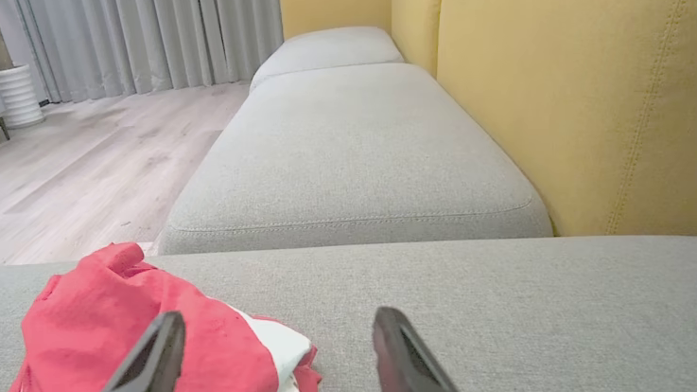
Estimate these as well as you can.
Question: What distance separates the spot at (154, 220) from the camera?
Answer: Approximately 1.487 m.

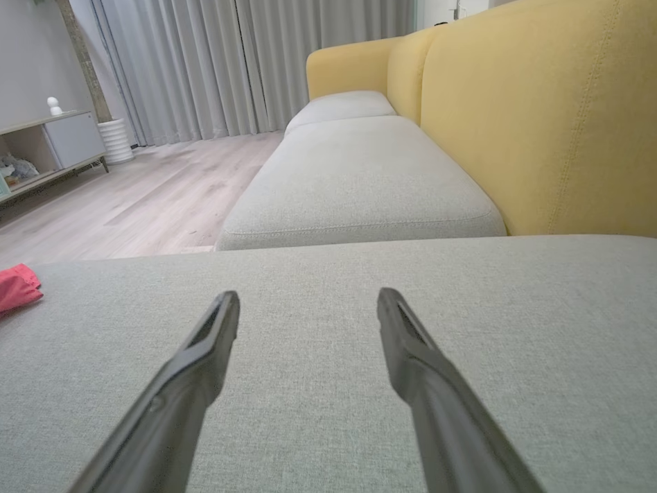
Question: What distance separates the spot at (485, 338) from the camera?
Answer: Approximately 0.294 m.

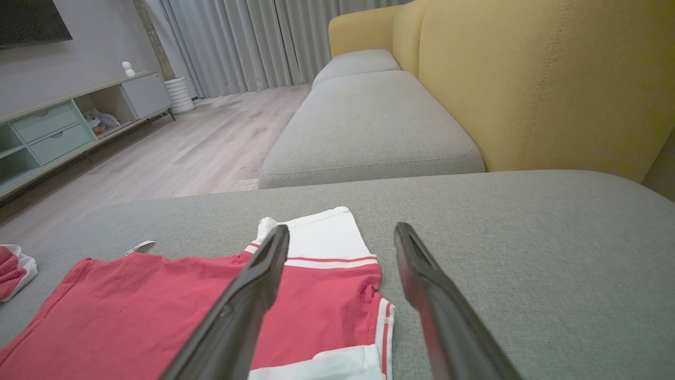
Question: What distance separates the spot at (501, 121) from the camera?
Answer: Approximately 0.557 m.

